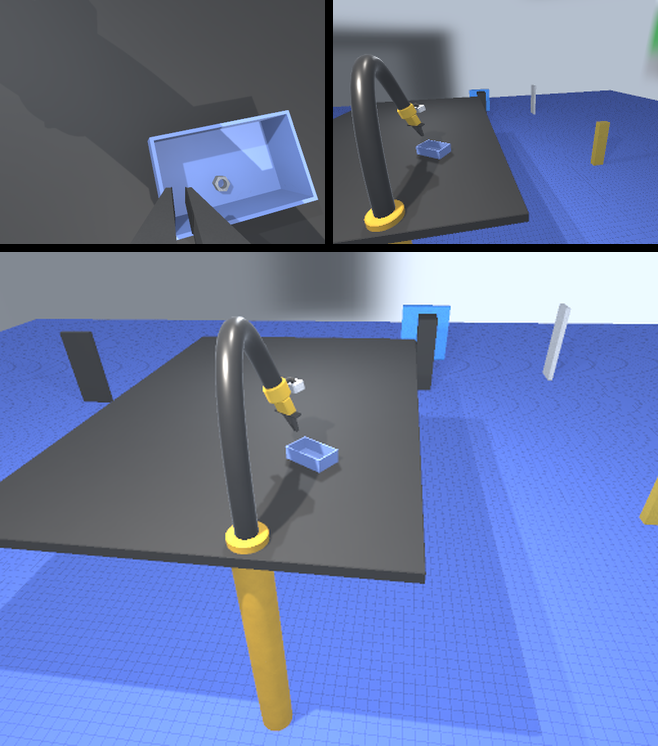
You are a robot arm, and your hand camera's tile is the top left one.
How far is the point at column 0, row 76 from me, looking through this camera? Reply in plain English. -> I'd say 164 mm.
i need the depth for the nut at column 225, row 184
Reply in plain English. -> Depth: 164 mm.
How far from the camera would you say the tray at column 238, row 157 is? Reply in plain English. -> Close to 175 mm.
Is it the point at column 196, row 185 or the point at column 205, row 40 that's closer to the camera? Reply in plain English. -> The point at column 196, row 185 is closer to the camera.
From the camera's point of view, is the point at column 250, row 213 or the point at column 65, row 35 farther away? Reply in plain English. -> The point at column 65, row 35 is further.
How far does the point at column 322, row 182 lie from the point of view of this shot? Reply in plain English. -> Approximately 184 mm.
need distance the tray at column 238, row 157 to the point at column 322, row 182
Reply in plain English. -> My estimate is 96 mm.
